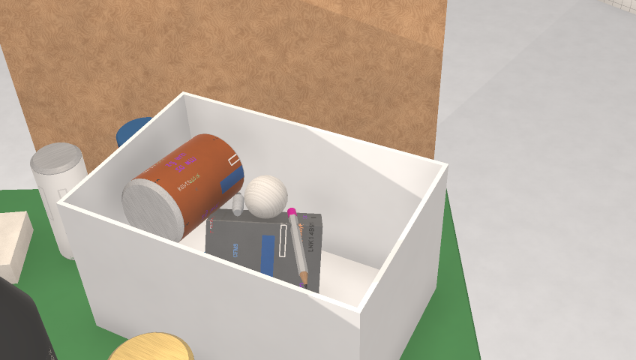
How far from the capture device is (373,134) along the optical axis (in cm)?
110.9

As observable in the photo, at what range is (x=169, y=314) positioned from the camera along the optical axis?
2.347 ft

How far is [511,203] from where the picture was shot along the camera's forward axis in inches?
86.04

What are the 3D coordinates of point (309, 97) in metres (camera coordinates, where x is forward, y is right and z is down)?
(1.068, -0.012, -0.115)

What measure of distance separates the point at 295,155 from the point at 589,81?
83.46 inches

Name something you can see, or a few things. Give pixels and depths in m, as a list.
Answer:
- can (184, 187): 0.719 m
- ball (265, 196): 0.732 m

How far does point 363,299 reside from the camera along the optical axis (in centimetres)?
59.2

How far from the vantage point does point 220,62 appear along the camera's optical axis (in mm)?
1032

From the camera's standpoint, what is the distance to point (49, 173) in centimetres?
78.8

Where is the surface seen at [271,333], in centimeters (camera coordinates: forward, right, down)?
(65.5, -4.0, 13.1)

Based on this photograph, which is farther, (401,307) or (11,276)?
(11,276)

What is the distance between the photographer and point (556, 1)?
312.2 centimetres

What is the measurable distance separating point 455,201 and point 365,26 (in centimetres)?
127.4

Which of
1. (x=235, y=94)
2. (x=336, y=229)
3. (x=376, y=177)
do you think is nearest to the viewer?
(x=376, y=177)

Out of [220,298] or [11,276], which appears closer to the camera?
[220,298]

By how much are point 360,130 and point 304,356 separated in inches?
20.04

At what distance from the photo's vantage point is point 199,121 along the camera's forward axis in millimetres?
836

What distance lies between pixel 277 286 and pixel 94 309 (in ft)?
0.862
